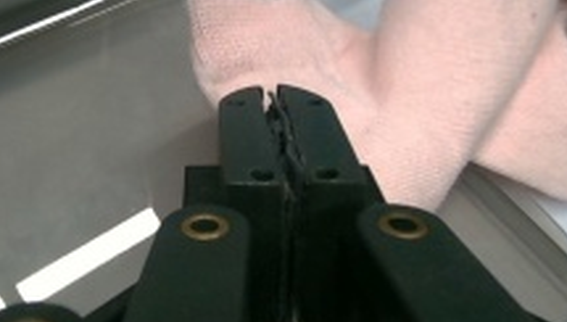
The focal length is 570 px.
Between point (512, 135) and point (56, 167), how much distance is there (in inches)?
4.50

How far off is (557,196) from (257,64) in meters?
0.106

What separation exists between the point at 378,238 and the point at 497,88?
0.076m

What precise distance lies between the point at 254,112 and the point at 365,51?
4.2 centimetres

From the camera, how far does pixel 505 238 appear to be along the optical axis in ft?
0.525

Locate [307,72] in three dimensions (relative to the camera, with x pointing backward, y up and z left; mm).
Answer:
(-109, 17, -4)

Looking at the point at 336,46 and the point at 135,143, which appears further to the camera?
the point at 135,143

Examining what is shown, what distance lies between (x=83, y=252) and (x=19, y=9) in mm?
70

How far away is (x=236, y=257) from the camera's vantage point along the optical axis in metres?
0.065

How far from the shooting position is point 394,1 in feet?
0.453

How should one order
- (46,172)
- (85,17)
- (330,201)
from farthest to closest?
(85,17) → (46,172) → (330,201)

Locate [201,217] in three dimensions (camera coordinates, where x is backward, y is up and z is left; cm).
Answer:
(-7.2, -0.7, 1.0)

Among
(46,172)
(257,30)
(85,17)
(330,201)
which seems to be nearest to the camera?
(330,201)

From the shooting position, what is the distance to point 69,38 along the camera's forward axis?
14.9cm

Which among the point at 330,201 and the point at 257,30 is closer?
the point at 330,201

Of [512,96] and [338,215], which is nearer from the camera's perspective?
[338,215]

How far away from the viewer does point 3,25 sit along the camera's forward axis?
0.141m

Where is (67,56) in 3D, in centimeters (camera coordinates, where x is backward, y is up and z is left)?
(-14.6, 2.8, 5.8)

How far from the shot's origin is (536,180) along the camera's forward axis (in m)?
0.162

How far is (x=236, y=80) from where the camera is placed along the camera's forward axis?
10.3cm

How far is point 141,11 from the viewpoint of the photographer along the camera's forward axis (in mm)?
161

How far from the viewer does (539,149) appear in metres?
0.158
